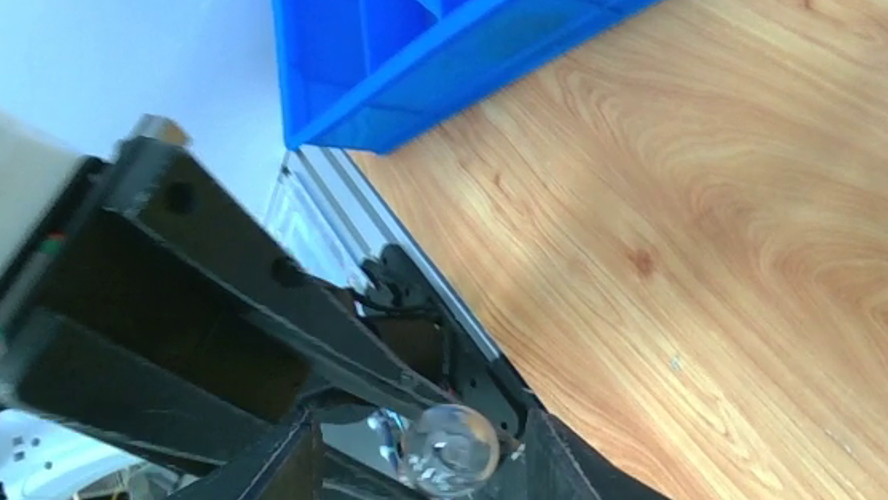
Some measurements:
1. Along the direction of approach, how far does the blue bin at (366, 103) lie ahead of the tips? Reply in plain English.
Around 31.8 cm forward.
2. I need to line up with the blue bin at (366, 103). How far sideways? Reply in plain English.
3.2 cm left to line up with the blue bin at (366, 103).
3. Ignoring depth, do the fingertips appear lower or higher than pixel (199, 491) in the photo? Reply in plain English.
In the photo, the fingertips appear higher than pixel (199, 491).
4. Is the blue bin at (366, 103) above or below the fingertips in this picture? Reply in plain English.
In the picture, the blue bin at (366, 103) is above the fingertips.
